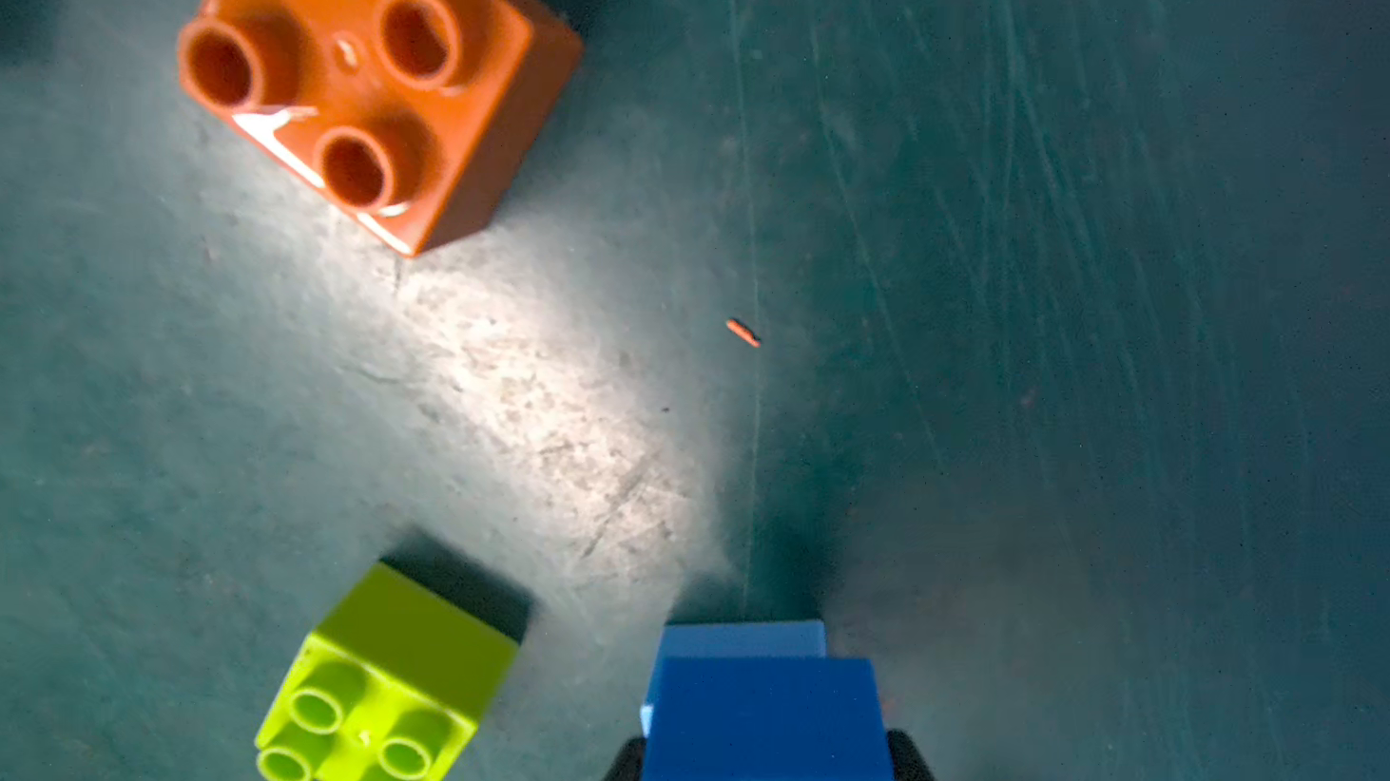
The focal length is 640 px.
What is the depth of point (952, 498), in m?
0.11
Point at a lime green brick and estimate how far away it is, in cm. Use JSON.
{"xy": [395, 677], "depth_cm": 11.0}
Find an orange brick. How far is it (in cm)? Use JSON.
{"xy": [363, 47], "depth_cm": 7.4}
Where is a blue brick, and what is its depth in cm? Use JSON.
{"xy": [768, 765], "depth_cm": 8.0}
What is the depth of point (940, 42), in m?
0.09
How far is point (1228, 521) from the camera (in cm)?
11.0
